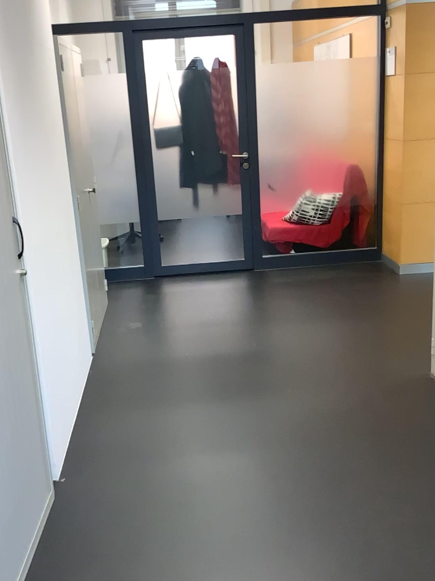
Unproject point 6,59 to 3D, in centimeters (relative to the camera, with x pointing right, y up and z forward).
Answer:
(-84, 92, 248)

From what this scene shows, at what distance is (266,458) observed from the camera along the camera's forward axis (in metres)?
2.77

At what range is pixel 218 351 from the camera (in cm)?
393

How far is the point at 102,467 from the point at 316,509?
3.07ft

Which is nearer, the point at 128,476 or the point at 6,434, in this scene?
the point at 6,434

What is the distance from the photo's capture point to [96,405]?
332 centimetres

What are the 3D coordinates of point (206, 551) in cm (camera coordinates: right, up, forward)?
(-4, -90, 223)

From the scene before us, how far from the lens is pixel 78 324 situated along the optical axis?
3.67 meters

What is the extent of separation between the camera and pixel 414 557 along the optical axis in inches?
85.1

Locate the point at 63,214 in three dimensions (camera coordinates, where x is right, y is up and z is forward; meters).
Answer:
(-0.82, 0.41, 3.34)

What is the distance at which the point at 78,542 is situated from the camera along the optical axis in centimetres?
230

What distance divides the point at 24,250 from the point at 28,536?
102 cm

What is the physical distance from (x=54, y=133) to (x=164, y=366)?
1471mm

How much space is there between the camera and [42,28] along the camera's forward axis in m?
2.91

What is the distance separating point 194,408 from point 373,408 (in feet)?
2.89

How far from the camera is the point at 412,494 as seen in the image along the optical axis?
2.48 meters

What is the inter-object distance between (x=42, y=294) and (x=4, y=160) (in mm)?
696

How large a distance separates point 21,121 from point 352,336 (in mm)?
2419

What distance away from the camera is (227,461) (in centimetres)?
276
